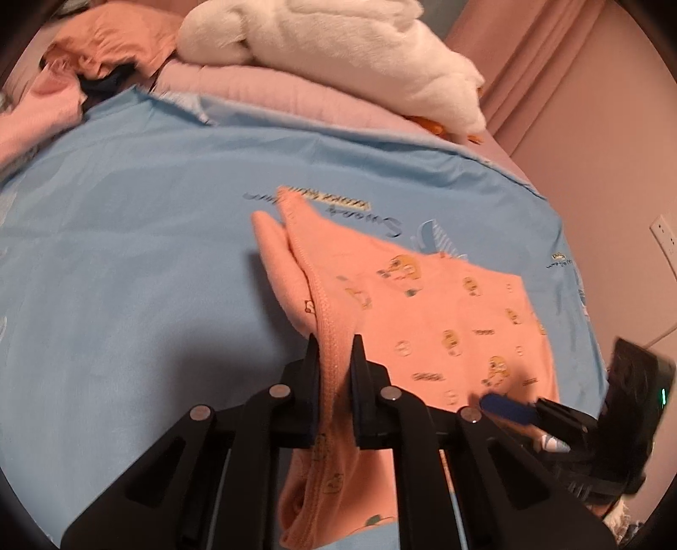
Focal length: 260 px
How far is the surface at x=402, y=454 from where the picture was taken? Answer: Along the camera's viewing axis, the surface at x=402, y=454 is 5.2 cm out.
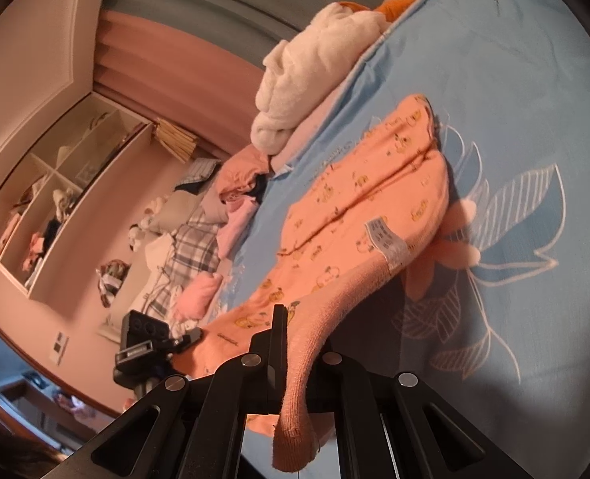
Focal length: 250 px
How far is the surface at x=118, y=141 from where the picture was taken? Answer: Along the camera's viewing axis, the surface at x=118, y=141 is 152.0 cm out.
